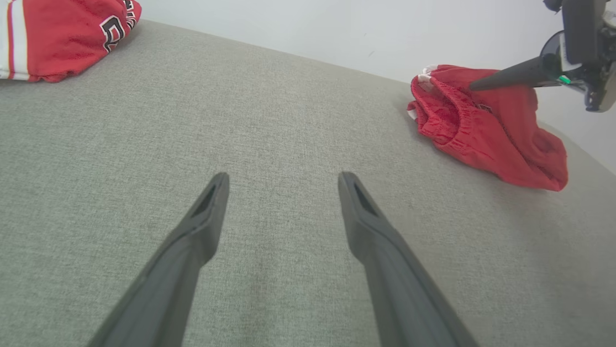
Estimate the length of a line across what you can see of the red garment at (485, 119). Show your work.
Actual span: about 19.7 cm
Edge pixels: (411, 83), (566, 158)
Apparent span = sqrt((566 - 411)^2 + (158 - 83)^2) = 172 px
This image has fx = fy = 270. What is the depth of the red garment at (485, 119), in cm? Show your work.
Depth = focal length * actual span / apparent span = 270 * 19.7 / 172 = 30.9 cm
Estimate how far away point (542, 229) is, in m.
0.278
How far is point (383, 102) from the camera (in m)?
0.389
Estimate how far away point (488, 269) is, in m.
0.230
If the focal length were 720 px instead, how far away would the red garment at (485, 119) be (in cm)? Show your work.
Depth = focal length * actual span / apparent span = 720 * 19.7 / 172 = 82.5 cm
